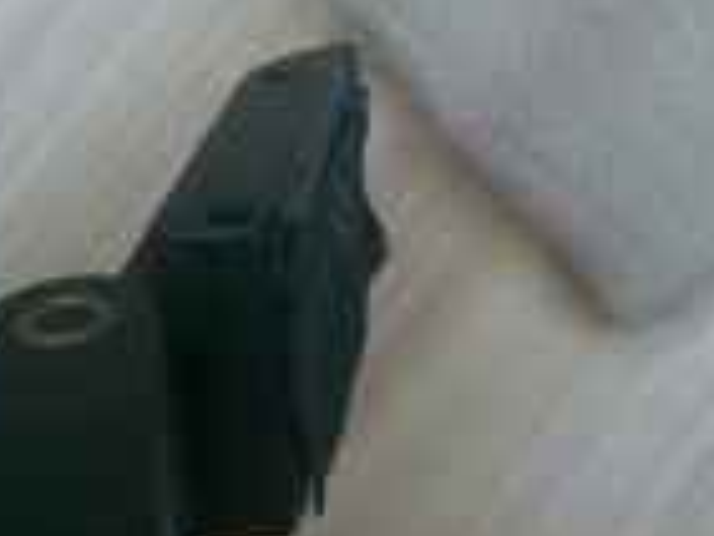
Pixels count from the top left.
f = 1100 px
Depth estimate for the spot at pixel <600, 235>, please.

Roughly 0.158 m

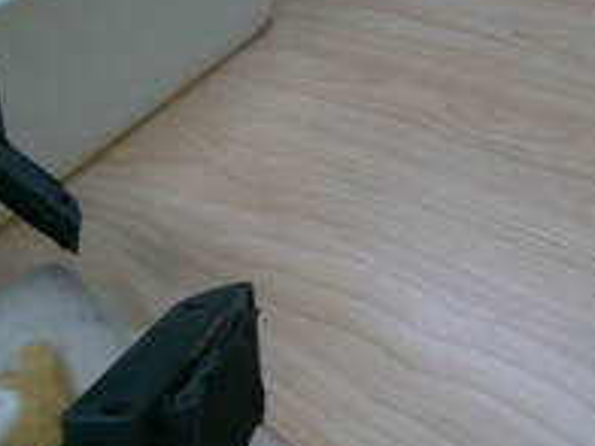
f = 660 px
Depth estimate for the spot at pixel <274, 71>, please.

Roughly 0.413 m

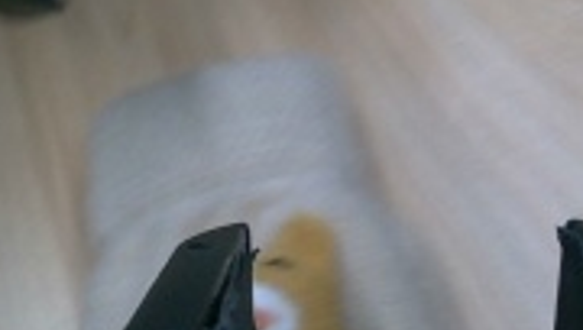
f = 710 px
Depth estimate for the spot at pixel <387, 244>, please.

Roughly 0.176 m

